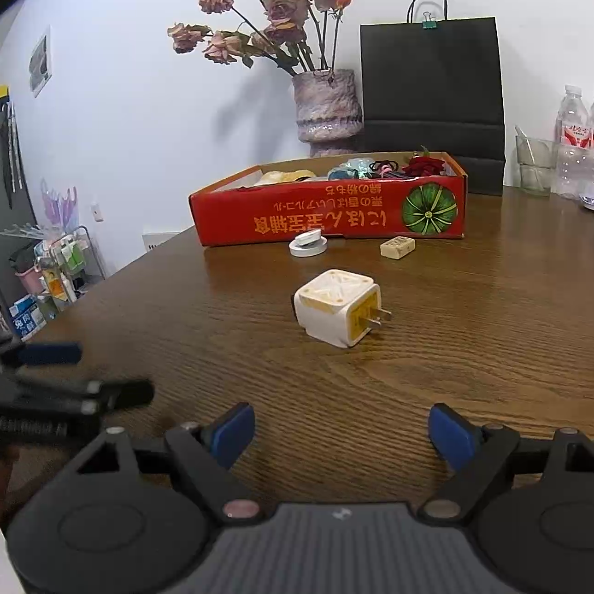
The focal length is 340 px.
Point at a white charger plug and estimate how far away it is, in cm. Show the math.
Location: (338, 313)
Opposite edges: (306, 333), (374, 280)
Span in the image = sqrt((374 - 306)**2 + (333 - 280)**2) = 86 px
True span ~ 5.6 cm
Distance from the camera = focal length * true span / span in the image = 340 * 5.6 / 86 = 22.1 cm
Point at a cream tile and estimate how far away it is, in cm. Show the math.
Location: (398, 247)
Opposite edges: (379, 248), (415, 248)
Span in the image = 415 - 379 = 36 px
True span ~ 3.6 cm
Distance from the camera = focal length * true span / span in the image = 340 * 3.6 / 36 = 34.0 cm
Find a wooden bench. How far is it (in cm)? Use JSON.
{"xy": [504, 345], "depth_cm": 20.5}
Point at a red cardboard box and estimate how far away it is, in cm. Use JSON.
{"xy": [329, 216], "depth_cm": 36.1}
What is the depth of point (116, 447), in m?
0.07
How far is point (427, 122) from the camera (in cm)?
50.2
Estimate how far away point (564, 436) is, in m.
0.08
